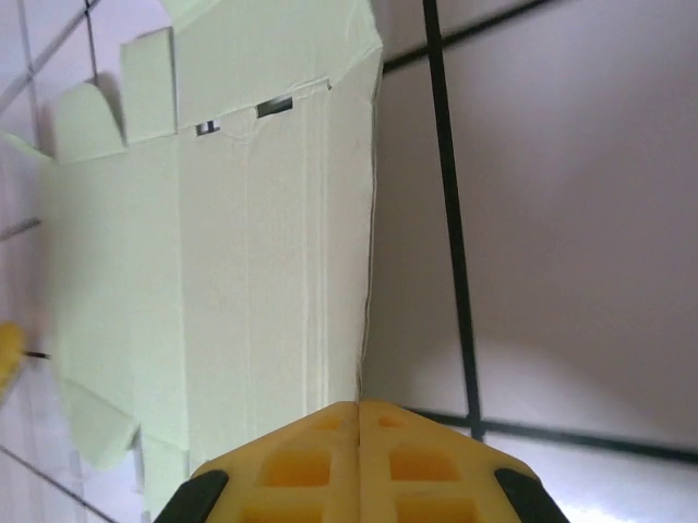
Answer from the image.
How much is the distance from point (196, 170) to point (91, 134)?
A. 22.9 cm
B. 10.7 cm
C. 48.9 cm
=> B
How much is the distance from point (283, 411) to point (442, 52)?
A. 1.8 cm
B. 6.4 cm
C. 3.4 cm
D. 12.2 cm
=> D
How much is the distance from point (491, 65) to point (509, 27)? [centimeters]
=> 0.9 cm
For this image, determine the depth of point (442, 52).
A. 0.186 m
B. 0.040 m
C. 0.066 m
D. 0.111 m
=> D
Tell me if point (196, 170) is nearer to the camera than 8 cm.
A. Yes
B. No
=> B
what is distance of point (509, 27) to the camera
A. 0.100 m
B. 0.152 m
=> A
